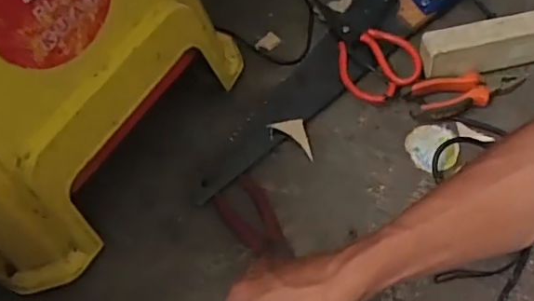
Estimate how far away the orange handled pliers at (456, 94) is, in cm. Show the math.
Opposite edges: (403, 97), (523, 79)
Real size across the view: about 15.0 cm
Apparent size = sqrt((523 - 403)^2 + (97 - 79)^2) = 121 px
Focal length: about 550 px
Distance from the camera = focal length * real size / apparent size = 550 * 15.0 / 121 = 68.2 cm
